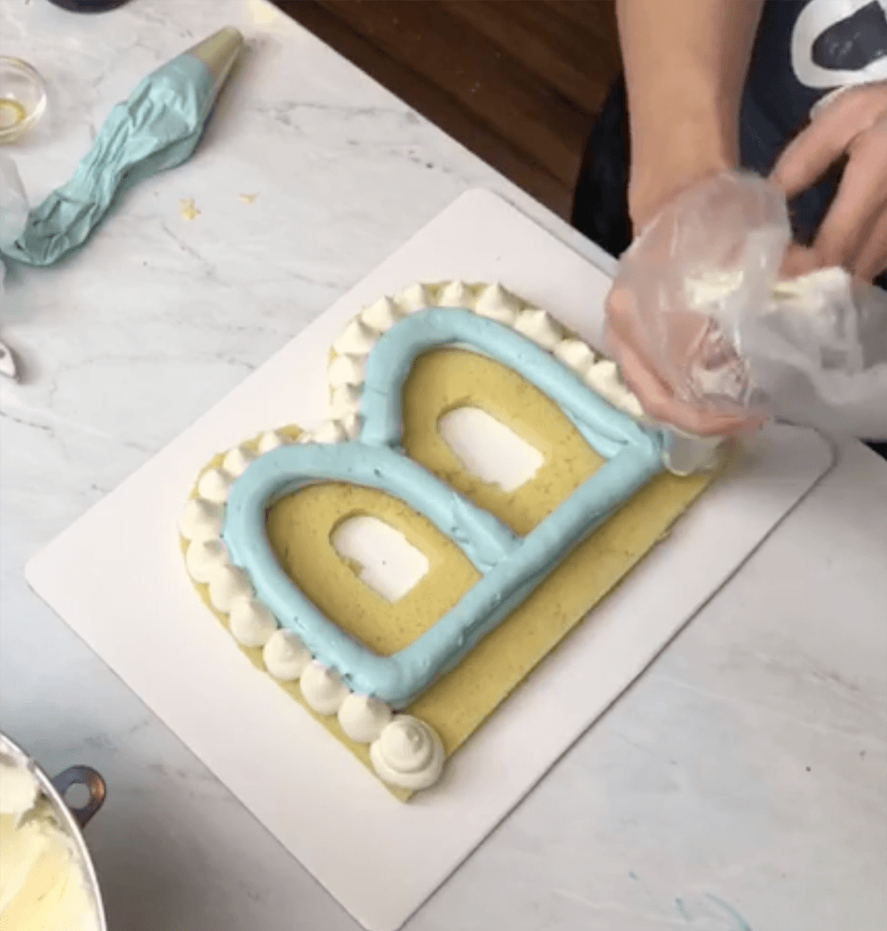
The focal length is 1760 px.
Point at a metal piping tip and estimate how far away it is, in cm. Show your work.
Position in the image: (219, 53)
Endpoints: (214, 92), (229, 26)
Size in pixels = √((229 − 214)² + (92 − 26)²) = 68 px
True size ≈ 4.2 cm
Depth = focal length × true size ÷ size in pixels = 1760 × 4.2 ÷ 68 = 108.7 cm
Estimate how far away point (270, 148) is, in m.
1.087
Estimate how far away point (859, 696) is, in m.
0.949
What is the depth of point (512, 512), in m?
0.970
